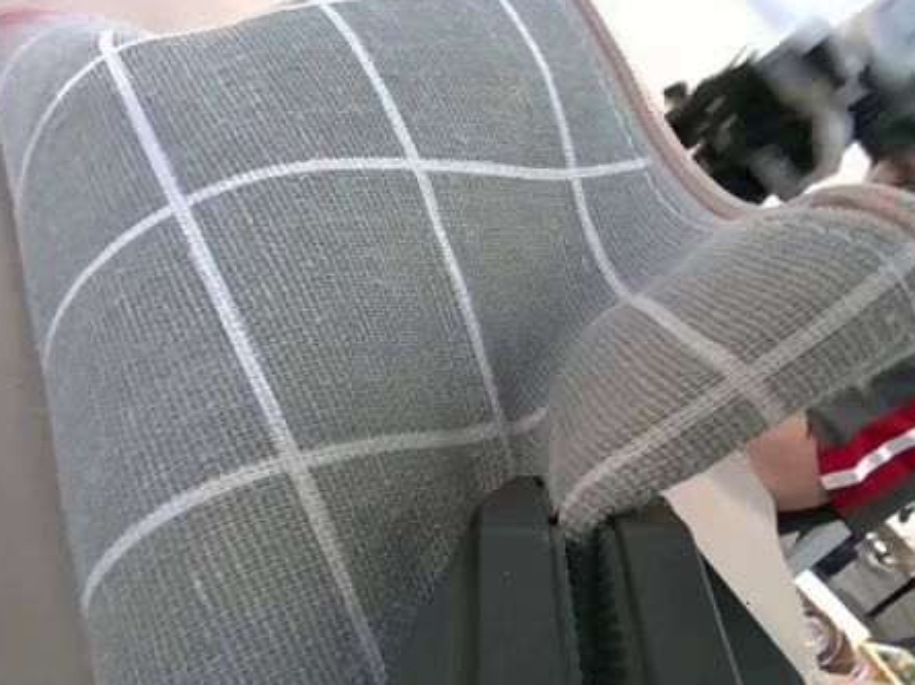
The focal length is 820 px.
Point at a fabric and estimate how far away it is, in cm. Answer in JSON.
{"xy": [371, 256], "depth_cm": 11.5}
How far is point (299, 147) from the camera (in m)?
0.12
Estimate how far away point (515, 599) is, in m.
0.07
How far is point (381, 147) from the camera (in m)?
0.12
